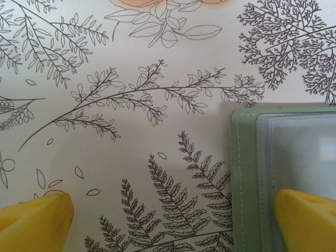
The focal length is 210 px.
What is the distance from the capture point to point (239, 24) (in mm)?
112

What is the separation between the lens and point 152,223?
10.0cm

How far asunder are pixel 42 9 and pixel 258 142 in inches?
5.33

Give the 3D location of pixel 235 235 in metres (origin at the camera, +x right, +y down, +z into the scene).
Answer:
(0.032, 0.053, 0.098)

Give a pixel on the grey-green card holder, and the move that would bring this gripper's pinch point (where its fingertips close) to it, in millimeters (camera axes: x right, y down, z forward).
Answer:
[245,173], offset (34, -12, 3)

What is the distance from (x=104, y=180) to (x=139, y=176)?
0.057ft

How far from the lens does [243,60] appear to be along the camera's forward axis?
4.32 inches

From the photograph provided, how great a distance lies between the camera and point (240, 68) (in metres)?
0.11

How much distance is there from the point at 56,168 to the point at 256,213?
100mm

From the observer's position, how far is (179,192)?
10.2 cm

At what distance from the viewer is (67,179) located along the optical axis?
0.336ft

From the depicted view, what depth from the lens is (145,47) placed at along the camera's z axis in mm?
110

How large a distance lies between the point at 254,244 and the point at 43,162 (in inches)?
4.37

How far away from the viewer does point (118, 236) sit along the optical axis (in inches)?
3.92

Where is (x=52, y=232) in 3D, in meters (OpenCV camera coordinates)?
(-0.046, 0.042, 0.080)
